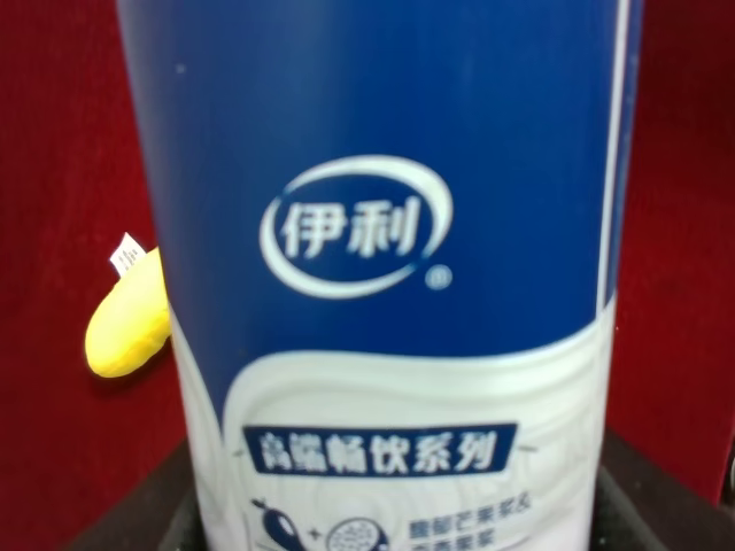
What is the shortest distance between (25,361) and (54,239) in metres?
0.074

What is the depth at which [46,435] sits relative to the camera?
40.3 centimetres

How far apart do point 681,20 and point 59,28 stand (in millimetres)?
381

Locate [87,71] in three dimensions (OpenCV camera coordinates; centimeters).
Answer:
(-17.7, -12.8, 44.1)

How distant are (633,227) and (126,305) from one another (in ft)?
0.922

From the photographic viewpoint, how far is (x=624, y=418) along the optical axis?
0.381 m

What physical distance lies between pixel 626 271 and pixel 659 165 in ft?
0.209

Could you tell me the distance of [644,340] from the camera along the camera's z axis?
38.7 cm

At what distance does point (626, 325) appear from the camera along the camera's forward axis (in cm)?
39.0

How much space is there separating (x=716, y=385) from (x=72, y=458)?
355mm

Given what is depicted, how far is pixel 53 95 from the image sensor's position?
0.440 metres

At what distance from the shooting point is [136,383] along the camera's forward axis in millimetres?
403

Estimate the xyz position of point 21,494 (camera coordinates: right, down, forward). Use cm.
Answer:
(-19.7, 12.2, 39.7)

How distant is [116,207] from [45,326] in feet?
0.269

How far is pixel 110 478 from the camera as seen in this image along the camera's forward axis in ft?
1.289

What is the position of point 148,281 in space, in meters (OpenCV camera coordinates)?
(-0.117, 0.003, 0.371)

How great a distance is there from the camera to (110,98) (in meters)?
0.437

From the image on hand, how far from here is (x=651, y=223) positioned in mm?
396
